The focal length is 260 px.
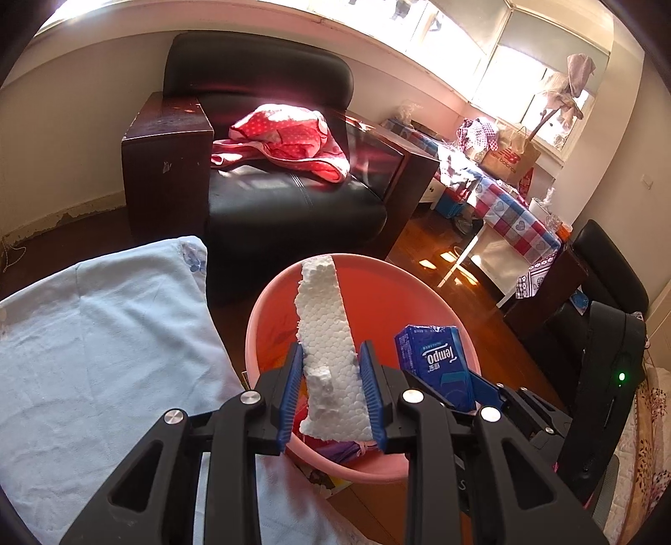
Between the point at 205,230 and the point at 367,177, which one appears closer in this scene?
the point at 205,230

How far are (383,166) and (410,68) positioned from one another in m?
1.048

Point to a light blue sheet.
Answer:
[105,336]

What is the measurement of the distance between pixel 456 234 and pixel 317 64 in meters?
1.494

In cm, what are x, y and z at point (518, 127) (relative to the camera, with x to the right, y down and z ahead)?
(131.4, -111.1, 121.9)

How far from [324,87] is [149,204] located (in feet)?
2.843

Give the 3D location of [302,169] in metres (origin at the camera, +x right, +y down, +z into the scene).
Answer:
(-0.094, -0.351, 0.736)

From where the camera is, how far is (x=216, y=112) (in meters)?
0.667

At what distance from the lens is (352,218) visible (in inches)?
29.09

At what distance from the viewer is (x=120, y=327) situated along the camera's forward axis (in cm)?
17.5

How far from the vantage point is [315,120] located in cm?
72.8

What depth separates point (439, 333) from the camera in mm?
183

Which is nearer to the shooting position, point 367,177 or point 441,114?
point 367,177

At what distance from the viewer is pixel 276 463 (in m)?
0.150

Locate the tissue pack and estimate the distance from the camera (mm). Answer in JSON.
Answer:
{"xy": [436, 356], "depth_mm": 170}

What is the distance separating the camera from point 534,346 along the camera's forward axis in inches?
41.59

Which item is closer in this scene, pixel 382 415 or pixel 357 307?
pixel 382 415

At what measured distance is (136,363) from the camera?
163 millimetres

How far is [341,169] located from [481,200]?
0.848 metres

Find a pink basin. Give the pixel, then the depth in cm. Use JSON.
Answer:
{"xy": [260, 310], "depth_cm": 19.3}
